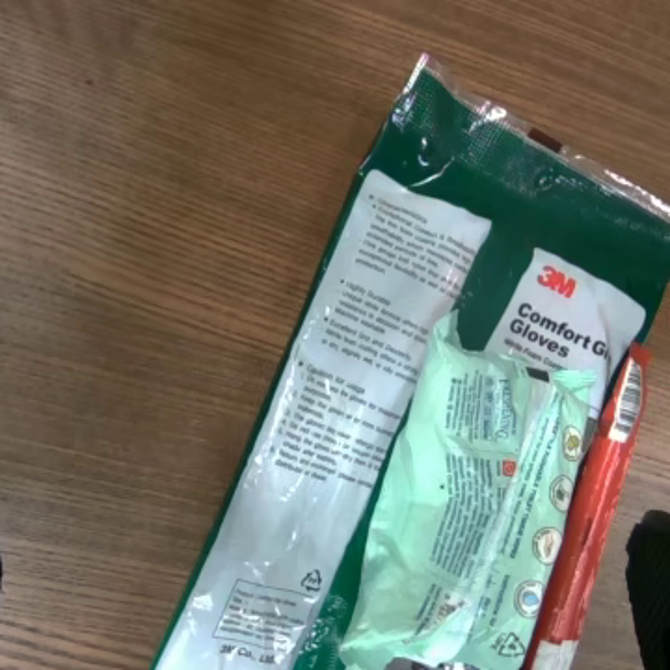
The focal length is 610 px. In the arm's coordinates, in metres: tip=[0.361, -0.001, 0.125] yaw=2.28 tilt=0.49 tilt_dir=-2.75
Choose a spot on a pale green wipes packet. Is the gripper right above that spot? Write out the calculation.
Pale green wipes packet: pixel (468, 522)
Where the gripper would land: (255, 434)
Error right in the image ≈ 0.069 m
Error up in the image ≈ -0.026 m
Image right, in the arm's axes = (cos(yaw), sin(yaw)) = (cos(2.28), sin(2.28)) = (-0.651, 0.759)
Image up, in the arm's axes = (-sin(yaw), cos(yaw)) = (-0.759, -0.651)
Move = error right * image right + error up * image up = 0.069 * (-0.651, 0.759) + (-0.026) * (-0.759, -0.651) = (-0.025, 0.069) m
Goal = tip + move = (0.361, -0.001) + (-0.025, 0.069) = (0.336, 0.068) m
Length of the move = sqrt((-0.025)^2 + 0.069^2) = 0.073 m
Lined up (within 0.02 m)? 0.073 >= 0.02, so no
